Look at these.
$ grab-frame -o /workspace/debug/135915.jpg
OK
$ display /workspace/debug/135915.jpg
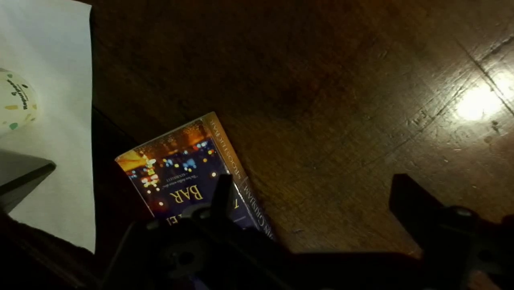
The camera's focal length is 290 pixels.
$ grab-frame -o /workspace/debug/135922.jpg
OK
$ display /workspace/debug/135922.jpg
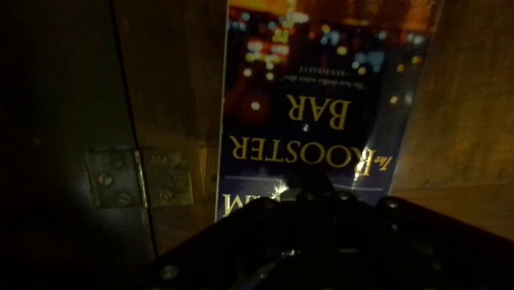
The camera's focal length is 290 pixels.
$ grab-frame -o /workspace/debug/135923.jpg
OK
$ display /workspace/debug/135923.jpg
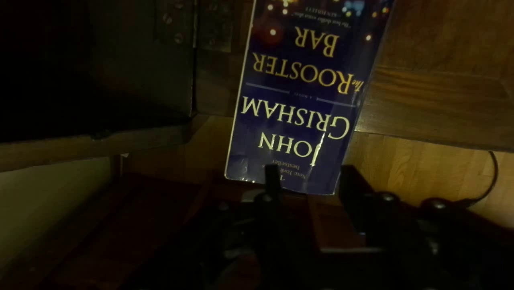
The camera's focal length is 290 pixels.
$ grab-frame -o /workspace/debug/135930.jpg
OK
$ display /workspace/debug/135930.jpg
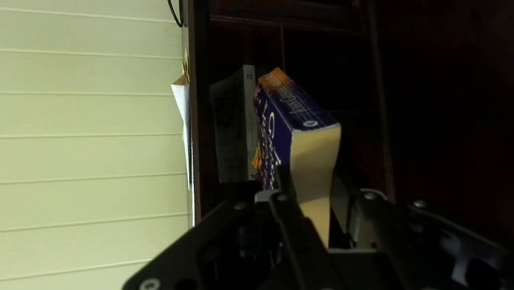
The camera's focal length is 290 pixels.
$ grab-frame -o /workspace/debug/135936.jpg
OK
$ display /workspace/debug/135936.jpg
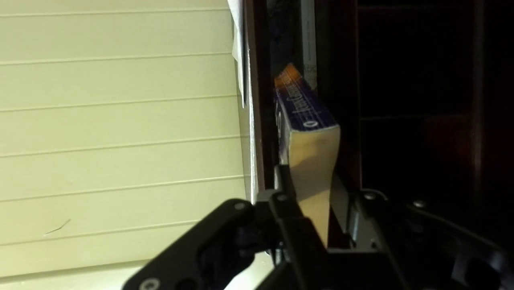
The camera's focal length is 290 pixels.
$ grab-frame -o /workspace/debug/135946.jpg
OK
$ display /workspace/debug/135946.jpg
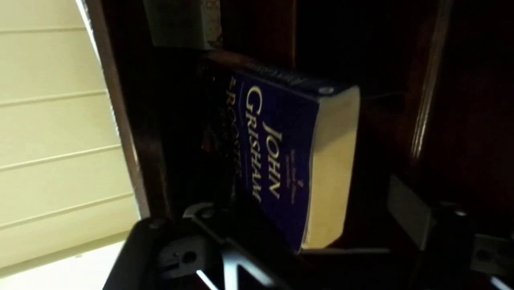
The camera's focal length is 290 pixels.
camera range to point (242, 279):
99 mm.
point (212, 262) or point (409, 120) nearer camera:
Point (212, 262).
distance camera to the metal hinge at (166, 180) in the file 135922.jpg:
196 mm.
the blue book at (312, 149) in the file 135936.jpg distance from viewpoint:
164 mm.
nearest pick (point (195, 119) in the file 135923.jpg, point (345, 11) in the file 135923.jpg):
Point (345, 11) in the file 135923.jpg.
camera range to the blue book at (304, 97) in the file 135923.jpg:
244 mm.
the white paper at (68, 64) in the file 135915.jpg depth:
305 mm.
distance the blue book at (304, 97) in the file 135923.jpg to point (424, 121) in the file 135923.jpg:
128 mm.
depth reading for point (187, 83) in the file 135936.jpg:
577 mm.
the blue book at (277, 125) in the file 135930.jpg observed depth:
192 mm.
